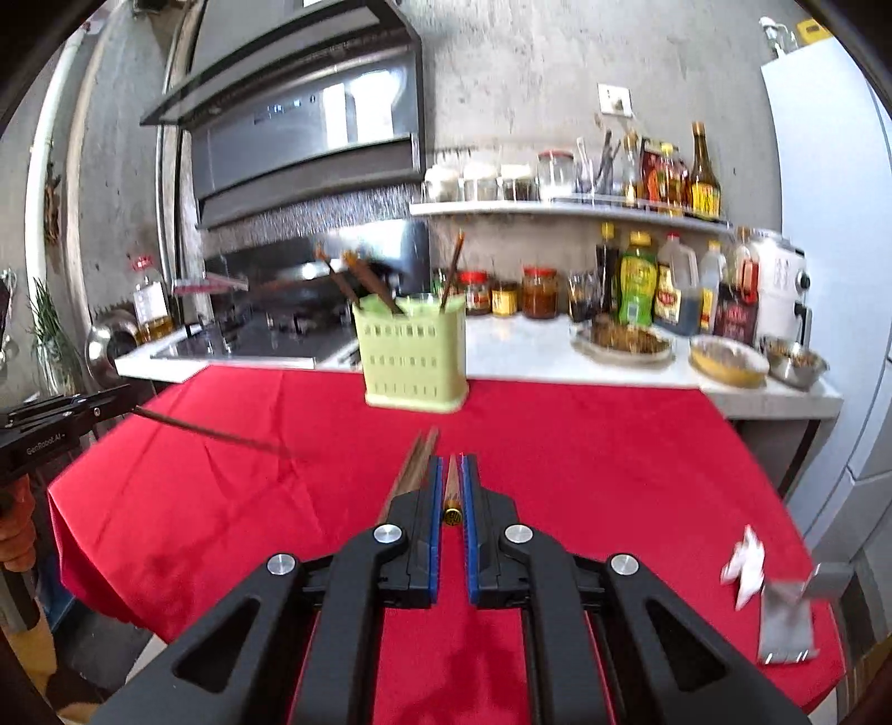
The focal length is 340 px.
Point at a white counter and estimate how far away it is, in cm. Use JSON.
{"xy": [557, 356], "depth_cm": 61.8}
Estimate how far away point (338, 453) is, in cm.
37.5
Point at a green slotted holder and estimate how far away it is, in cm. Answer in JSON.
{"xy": [416, 356], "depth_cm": 43.1}
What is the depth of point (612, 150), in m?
0.591
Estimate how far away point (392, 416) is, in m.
0.445
